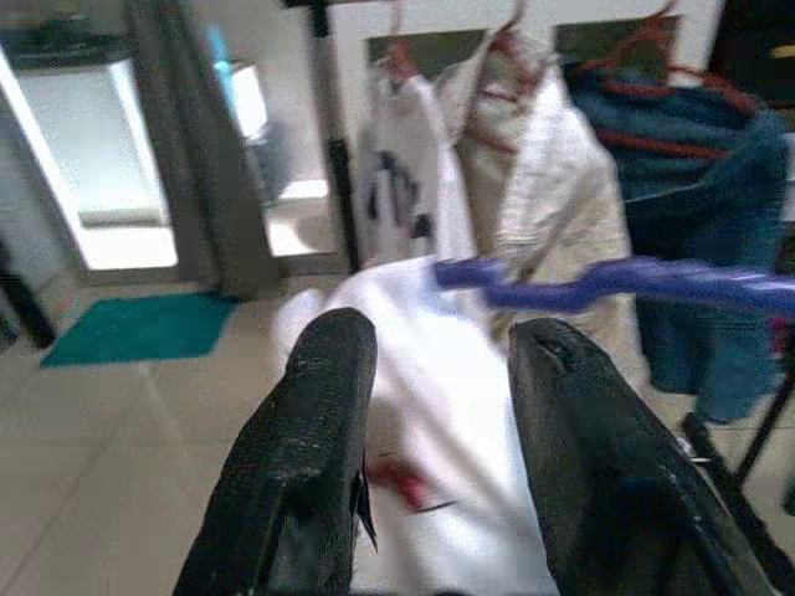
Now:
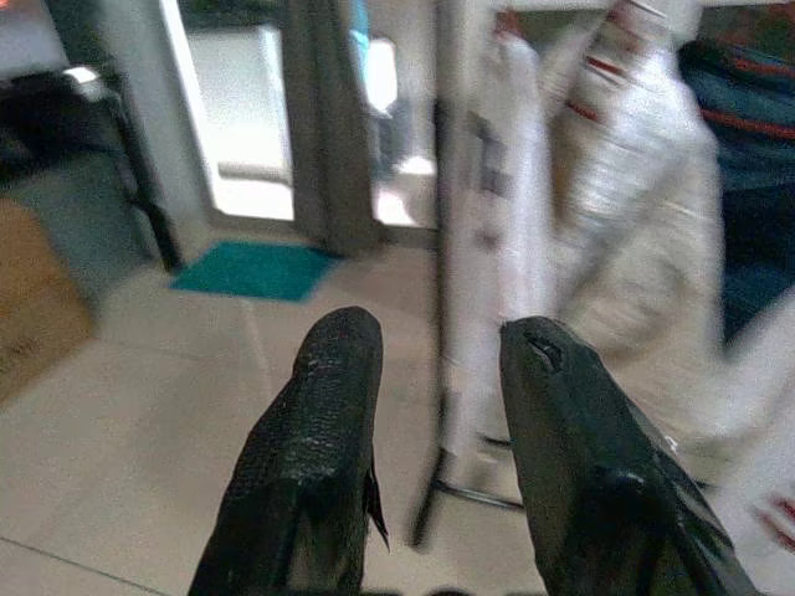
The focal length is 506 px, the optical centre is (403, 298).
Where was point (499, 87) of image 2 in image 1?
[401, 121]
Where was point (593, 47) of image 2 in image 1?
[481, 78]
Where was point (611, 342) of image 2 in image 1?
hidden
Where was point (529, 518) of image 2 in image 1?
on the gripper
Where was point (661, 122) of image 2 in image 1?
[563, 148]
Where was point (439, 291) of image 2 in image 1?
hidden
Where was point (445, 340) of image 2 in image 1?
hidden
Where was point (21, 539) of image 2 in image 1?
out of view
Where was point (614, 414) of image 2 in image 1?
on the gripper
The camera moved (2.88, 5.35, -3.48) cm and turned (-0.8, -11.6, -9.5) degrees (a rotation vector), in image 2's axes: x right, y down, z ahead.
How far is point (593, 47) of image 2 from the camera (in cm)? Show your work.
Match in image 1: (481, 78)
Lens distortion: small
Corrected for the turn = (481, 78) rotated by (0.8, 11.6, 9.5) degrees = (631, 81)
Parallax in x = 631 - 593 = 38 px
Pixels from centre = 631 - 403 = 228 px
Depth = (focal length × move right - pixels from centre × move ahead) / parallax = (506 × 2.88 - 228 × (-3.48)) / 38 = (1457.28 - (-793.44)) / 38 = 2250.72 / 38 = 59.2 cm
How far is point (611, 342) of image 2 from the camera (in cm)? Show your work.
Match in image 1: hidden, so can't triangulate
Estimated depth ≈ 67.6 cm
